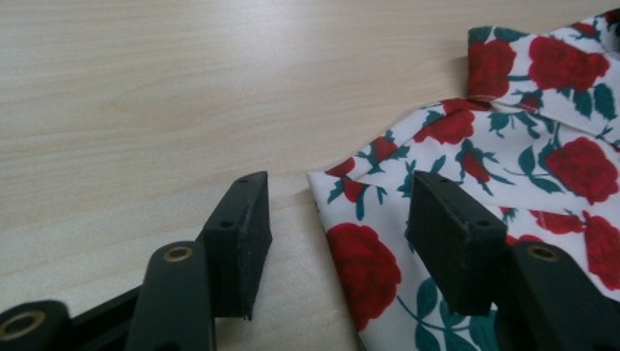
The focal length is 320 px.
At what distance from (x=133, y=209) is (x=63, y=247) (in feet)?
0.071

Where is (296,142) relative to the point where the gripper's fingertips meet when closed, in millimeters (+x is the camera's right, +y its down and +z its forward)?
(-15, -21, 19)

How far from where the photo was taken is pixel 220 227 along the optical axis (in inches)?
2.72

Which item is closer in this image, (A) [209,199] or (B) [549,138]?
(A) [209,199]

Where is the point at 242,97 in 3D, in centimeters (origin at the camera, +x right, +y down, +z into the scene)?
(-3.0, -3.4, 13.7)

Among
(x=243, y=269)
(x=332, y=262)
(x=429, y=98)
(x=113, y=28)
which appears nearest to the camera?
(x=243, y=269)

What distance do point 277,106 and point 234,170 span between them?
1.46 inches

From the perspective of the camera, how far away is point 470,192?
13.6 centimetres

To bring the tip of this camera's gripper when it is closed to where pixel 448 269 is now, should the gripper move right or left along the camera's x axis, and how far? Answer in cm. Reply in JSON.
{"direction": "right", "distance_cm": 2.3}

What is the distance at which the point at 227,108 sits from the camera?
13.3cm

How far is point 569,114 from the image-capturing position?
152mm

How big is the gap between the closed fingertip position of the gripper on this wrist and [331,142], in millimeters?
31

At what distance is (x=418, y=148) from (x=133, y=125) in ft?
0.384

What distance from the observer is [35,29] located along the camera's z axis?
0.131 meters

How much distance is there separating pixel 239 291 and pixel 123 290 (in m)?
0.047

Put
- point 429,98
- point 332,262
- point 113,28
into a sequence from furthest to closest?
point 429,98 → point 113,28 → point 332,262

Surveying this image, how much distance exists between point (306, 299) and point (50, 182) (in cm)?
9.3

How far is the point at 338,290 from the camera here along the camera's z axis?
106mm

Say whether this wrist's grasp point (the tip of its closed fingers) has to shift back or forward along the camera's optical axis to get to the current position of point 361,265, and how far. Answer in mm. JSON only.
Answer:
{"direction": "back", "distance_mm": 25}

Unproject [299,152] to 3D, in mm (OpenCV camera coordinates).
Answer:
(-5, -9, 130)

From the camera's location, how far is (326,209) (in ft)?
0.331

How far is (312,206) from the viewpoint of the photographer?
117 millimetres

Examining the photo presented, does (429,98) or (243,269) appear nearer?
(243,269)

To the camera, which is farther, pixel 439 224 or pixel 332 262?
pixel 332 262

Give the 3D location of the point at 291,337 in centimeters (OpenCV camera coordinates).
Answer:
(-0.6, 5.0, 9.8)

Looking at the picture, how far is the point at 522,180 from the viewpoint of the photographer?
0.482ft

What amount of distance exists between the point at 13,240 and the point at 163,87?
73 mm
